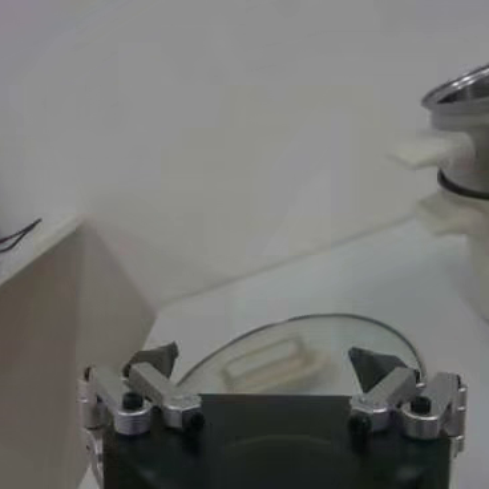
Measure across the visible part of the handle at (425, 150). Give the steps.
Real size: about 6.1 cm
Opposite edges: (395, 150), (475, 150)
Apparent size = 475 - 395 = 80 px
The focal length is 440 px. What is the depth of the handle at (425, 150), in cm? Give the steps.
Distance = focal length * real size / apparent size = 440 * 6.1 / 80 = 33.5 cm
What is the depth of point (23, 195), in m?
0.722
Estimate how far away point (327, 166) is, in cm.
68.9
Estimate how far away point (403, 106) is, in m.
0.654
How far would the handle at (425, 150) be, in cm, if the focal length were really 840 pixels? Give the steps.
Distance = focal length * real size / apparent size = 840 * 6.1 / 80 = 64.0 cm
